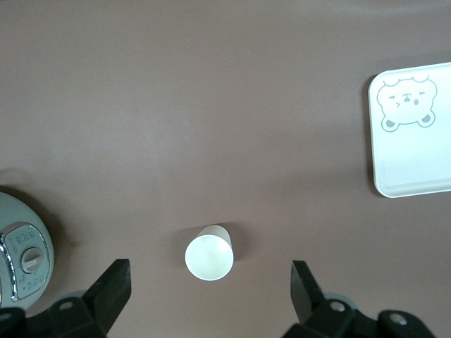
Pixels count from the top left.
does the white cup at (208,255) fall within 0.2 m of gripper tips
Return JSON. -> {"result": false}
